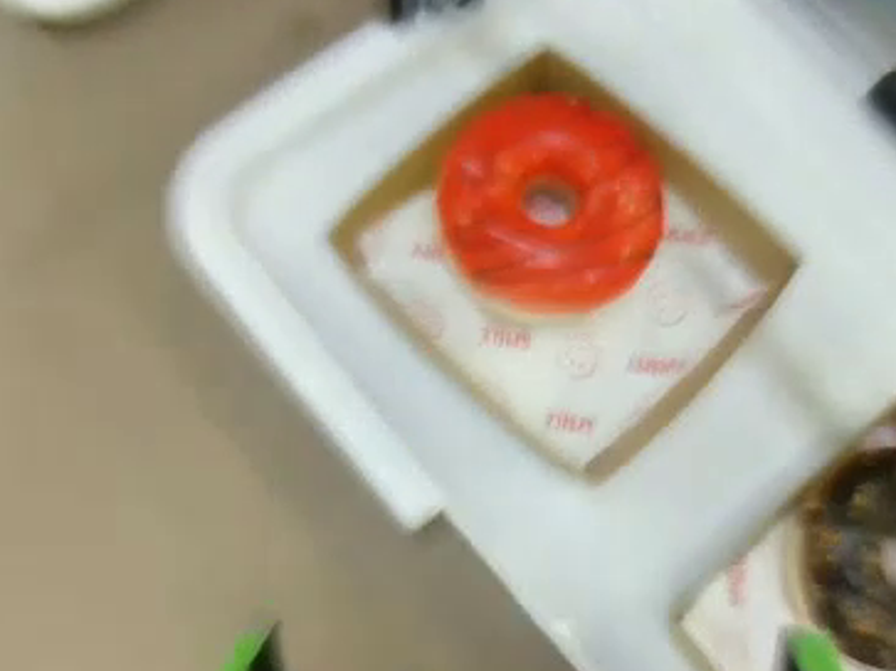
1. Looking at the red donut, how wide is it? Tell me briefly.
The red donut is roughly 3.4 inches across.
